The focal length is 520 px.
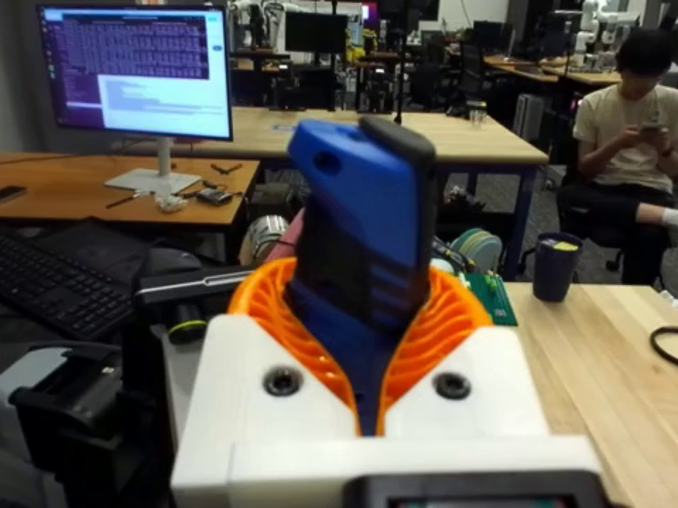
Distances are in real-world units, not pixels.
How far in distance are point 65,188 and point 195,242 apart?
50.0 cm

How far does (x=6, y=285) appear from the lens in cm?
85.1

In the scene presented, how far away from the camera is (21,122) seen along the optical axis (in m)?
3.116

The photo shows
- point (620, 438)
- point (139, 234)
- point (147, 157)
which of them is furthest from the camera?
point (147, 157)

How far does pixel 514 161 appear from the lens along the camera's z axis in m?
2.241

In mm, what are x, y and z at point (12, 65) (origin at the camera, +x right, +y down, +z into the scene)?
(-1871, -1083, 2987)

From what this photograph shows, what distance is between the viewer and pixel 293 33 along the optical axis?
13.956 feet

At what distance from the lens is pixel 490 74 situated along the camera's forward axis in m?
5.618

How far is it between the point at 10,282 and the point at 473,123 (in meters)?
2.545

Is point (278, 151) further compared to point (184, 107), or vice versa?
point (278, 151)

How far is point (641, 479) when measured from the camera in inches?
21.39

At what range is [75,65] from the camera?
1589 mm

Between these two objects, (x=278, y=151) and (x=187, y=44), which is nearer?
(x=187, y=44)

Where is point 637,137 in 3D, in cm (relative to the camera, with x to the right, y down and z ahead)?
(129.8, -50.7, 220.2)

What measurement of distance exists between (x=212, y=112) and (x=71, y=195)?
493 mm

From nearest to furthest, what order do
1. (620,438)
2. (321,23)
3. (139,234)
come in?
(620,438) < (139,234) < (321,23)

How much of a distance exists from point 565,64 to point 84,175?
15.470ft

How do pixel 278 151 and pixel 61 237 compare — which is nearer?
pixel 61 237

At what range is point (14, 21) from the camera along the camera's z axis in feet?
9.784

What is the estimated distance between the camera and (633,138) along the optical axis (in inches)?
86.64

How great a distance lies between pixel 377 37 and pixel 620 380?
4866 millimetres

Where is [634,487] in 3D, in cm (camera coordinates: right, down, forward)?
(30.9, 24.4, 53.3)

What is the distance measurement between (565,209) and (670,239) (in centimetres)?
44.8
